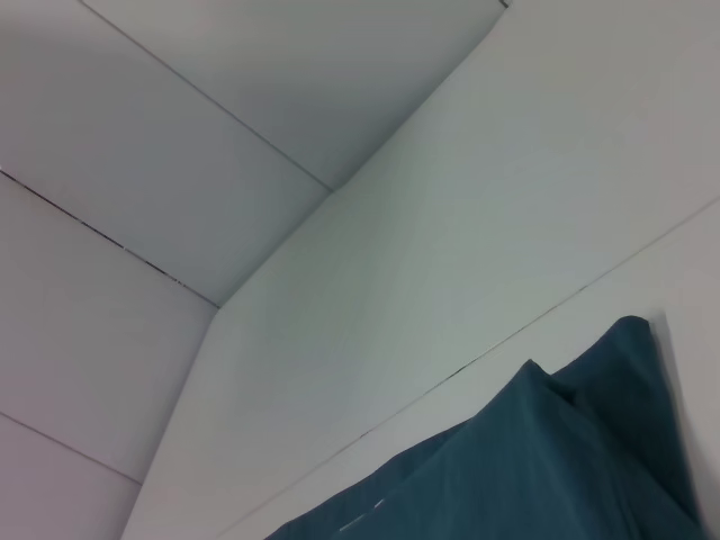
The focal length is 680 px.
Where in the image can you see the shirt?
(540,461)

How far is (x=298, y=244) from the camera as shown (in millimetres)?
1116

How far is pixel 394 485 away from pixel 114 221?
86.8cm

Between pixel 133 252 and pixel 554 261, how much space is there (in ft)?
3.025

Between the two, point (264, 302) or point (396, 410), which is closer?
point (396, 410)

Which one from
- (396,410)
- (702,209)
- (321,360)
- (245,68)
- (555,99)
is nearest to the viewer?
(702,209)

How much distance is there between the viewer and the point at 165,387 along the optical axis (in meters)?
1.154

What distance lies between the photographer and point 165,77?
1.005 m

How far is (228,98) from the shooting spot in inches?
40.14

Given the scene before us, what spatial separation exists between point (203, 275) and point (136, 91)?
14.02 inches

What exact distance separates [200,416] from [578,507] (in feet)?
2.487

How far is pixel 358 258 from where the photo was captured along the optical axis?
0.830 meters

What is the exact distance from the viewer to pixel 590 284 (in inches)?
17.15

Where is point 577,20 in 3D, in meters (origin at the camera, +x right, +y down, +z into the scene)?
(0.215, -0.257, 0.703)

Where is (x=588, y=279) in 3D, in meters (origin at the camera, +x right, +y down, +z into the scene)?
(0.142, 0.004, 0.437)

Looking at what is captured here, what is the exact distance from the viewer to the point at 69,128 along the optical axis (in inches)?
42.21

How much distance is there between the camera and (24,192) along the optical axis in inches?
45.70

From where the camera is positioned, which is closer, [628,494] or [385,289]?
[628,494]
